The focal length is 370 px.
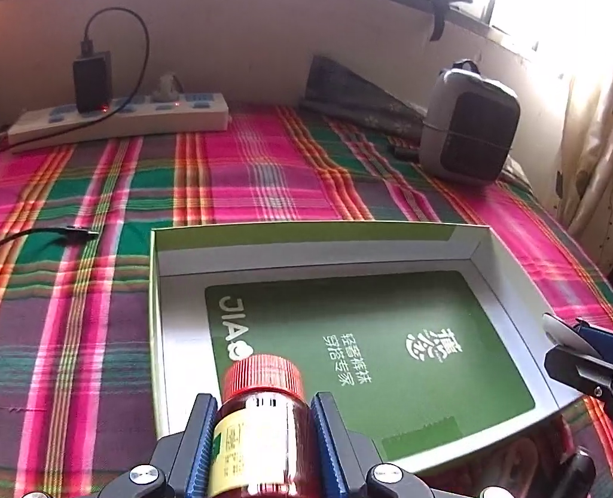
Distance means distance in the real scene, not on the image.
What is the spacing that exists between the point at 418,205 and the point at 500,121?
16.0cm

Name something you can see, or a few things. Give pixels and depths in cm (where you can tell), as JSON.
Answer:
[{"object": "dark red bottle", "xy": [262, 440], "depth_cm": 8.6}, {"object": "black charger", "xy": [93, 79], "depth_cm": 32.4}, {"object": "shallow tray", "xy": [166, 260], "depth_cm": 19.8}, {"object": "black cable", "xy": [79, 234]}, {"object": "white power strip", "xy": [119, 120], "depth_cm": 34.3}]

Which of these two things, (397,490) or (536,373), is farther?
(536,373)

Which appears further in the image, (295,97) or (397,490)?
(295,97)

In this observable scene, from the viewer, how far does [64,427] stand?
12.3 centimetres

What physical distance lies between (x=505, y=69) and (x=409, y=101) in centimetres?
21.3

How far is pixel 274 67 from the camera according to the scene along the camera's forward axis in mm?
464

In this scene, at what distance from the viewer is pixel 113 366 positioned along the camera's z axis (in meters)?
0.154

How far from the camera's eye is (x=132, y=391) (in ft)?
0.480

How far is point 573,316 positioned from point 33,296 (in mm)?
423

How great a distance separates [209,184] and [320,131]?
0.674ft

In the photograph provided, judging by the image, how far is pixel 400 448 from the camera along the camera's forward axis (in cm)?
15.1

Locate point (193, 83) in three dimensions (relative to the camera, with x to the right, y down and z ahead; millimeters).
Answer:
(-143, -228, 447)

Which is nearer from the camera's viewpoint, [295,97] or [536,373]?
[536,373]

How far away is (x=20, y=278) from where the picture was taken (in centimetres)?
18.0

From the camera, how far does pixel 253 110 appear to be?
465 millimetres

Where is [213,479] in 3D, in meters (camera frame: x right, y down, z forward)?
(-0.023, 0.059, 0.079)

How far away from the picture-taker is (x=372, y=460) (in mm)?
78
